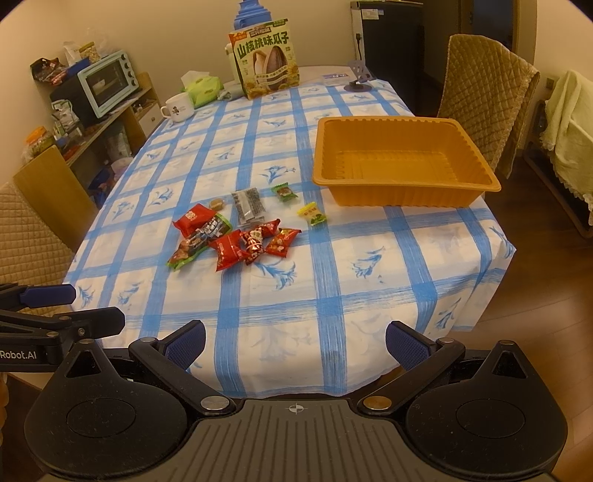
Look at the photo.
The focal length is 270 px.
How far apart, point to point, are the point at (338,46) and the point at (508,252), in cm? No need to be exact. 142 cm.
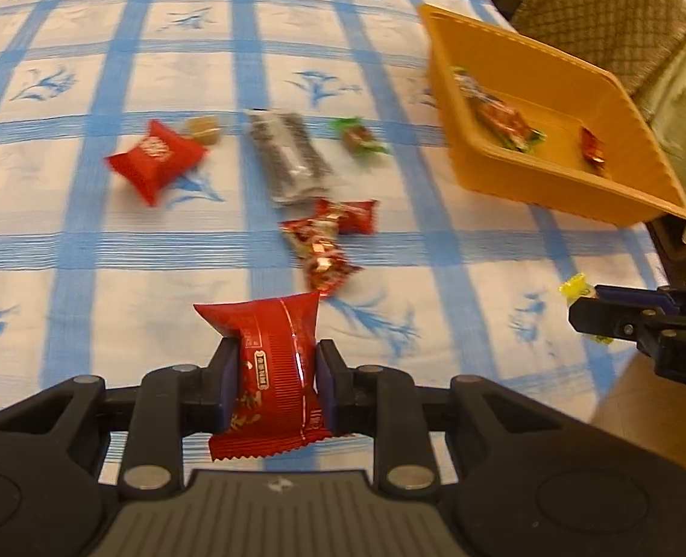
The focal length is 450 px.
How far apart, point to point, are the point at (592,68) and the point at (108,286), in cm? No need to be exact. 53 cm.
